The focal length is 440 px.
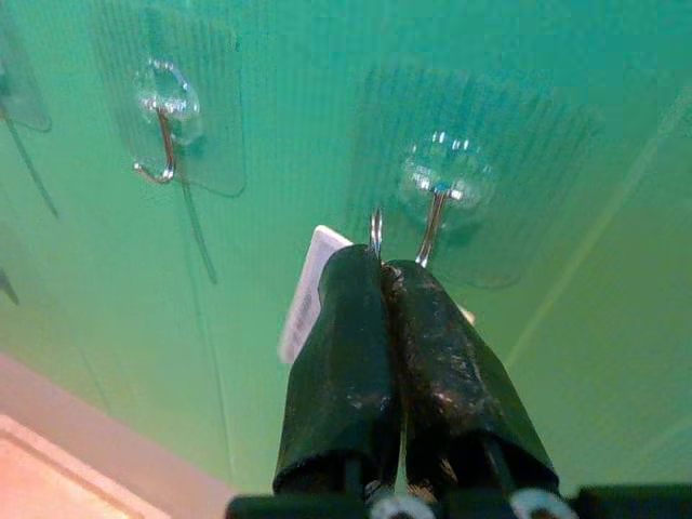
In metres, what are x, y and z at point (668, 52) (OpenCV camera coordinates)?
(0.076, -0.048, 0.103)

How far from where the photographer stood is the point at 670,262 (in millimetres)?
131

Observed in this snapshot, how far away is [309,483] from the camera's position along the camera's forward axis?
2.39 inches

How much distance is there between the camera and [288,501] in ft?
0.186

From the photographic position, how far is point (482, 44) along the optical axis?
118 mm

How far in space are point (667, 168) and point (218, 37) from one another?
14.6 cm

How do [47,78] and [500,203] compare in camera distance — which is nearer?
[500,203]

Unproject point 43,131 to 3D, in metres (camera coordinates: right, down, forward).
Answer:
(-0.159, -0.065, 0.227)

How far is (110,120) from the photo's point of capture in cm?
19.9

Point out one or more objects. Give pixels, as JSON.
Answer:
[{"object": "white tag", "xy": [304, 295]}, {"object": "key ring", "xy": [375, 230]}]

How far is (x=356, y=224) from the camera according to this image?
0.172 meters

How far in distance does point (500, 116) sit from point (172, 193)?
0.509ft

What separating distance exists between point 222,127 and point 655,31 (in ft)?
0.467

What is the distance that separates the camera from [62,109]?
210 mm

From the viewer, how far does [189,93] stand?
17.2 centimetres

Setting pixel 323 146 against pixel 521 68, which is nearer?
pixel 521 68

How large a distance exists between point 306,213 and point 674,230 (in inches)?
4.91

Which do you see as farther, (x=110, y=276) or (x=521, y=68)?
(x=110, y=276)
